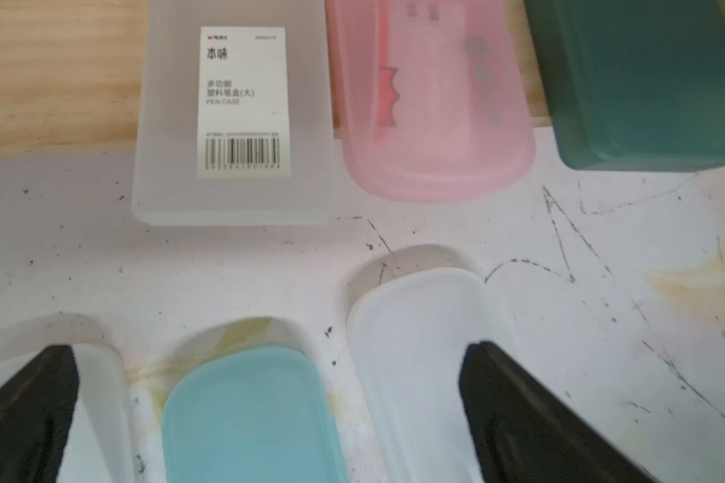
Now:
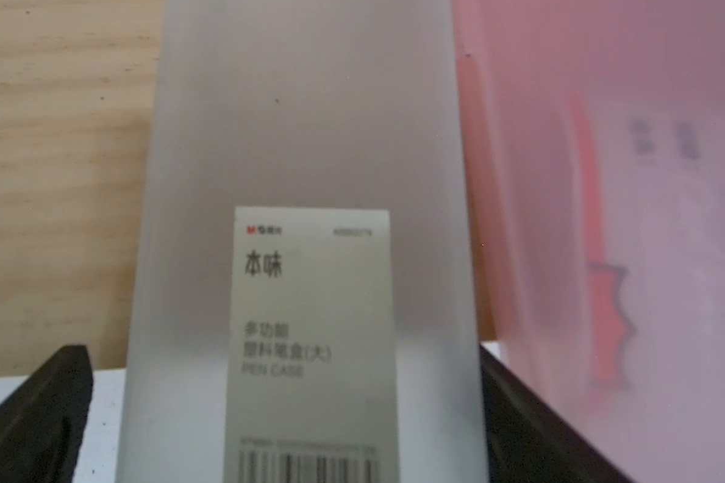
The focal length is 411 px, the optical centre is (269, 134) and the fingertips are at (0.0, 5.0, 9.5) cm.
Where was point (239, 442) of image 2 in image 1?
[205, 135]
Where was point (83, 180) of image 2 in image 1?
[88, 33]
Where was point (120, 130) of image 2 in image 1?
[115, 7]
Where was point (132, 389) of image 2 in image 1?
[143, 114]
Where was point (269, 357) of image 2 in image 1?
[221, 96]
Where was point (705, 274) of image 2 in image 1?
[436, 72]
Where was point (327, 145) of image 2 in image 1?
out of view
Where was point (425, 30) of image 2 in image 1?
out of view
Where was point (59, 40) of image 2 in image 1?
out of view
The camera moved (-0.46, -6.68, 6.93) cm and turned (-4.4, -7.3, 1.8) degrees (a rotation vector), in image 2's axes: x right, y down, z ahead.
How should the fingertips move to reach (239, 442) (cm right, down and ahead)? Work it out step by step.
Same point in image 1: (205, 135)
Lens distortion: small
Without the rotation = (205, 135) rotated by (4.4, 7.3, -1.8) degrees = (257, 105)
Disparity in y = 105 - 442 = -337 px
Pixels from centre = 105 - 134 = -29 px
Depth = (focal length * move down - pixels from centre * move ahead) / disparity = (411 * (-6.68) - (-29) * 6.93) / (-337) = (-2745.48 - (-200.97)) / (-337) = -2544.51 / (-337) = 7.6 cm
Right of the camera ~ -0.6 cm
Down from the camera ~ 5.3 cm
From the fingertips = (right, down, depth) - fingertips = (-0.6, 5.3, 7.6) - (0.0, 5.0, 9.5) = (-0.6, 0.3, -1.9) cm
Would the fingertips close on that exact spot? yes
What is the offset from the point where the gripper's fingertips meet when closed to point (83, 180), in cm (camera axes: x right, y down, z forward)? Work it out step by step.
Same point in image 1: (88, 33)
Lens distortion: small
Without the rotation = (88, 33) rotated by (4.4, 7.3, -1.8) degrees = (141, 9)
Disparity in y = 9 - 180 = -171 px
Pixels from centre = 9 - 134 = -125 px
Depth = (focal length * move down - pixels from centre * move ahead) / disparity = (411 * (-6.68) - (-125) * 6.93) / (-171) = (-2745.48 - (-866.25)) / (-171) = -1879.23 / (-171) = 11.0 cm
Right of the camera = (x - centre x) * depth / focal length = (83 - 269) * 11.0 / 411 = -5.0 cm
Down from the camera = (y - centre y) * depth / focal length = (180 - 134) * 11.0 / 411 = 1.2 cm
From the fingertips = (right, down, depth) - fingertips = (-5.0, 1.2, 11.0) - (0.0, 5.0, 9.5) = (-5.0, -3.8, 1.5) cm
Would the fingertips close on that exact spot? no
